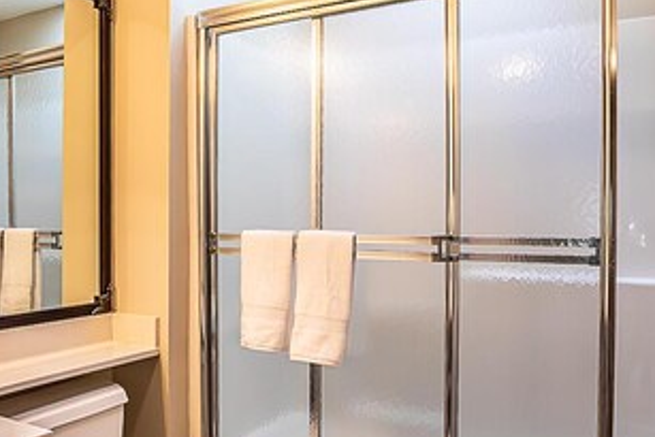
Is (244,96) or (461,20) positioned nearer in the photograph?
(461,20)

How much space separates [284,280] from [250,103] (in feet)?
2.19

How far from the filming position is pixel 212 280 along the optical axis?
2.17 m

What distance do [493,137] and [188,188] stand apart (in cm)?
99

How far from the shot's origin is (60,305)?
1.93 m

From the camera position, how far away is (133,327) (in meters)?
2.09

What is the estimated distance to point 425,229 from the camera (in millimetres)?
2165

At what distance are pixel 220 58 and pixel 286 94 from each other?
26 centimetres

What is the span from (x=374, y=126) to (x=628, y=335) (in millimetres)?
1060

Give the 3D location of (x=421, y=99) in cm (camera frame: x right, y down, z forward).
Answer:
(27, -36, 208)

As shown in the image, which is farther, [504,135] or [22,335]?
[504,135]

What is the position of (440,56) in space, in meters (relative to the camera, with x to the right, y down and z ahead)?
(0.32, -0.48, 2.05)

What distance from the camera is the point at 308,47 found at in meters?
2.17

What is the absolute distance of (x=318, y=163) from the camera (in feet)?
7.09

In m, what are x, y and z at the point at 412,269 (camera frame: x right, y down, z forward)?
(0.27, 0.17, 2.22)

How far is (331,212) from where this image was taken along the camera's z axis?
2.16 meters

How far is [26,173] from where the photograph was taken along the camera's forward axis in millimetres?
1832

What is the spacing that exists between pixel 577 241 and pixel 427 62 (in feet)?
2.25

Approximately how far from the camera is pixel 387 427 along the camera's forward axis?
7.14 feet

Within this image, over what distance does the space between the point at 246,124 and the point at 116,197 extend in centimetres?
52

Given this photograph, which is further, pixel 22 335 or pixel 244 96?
pixel 244 96
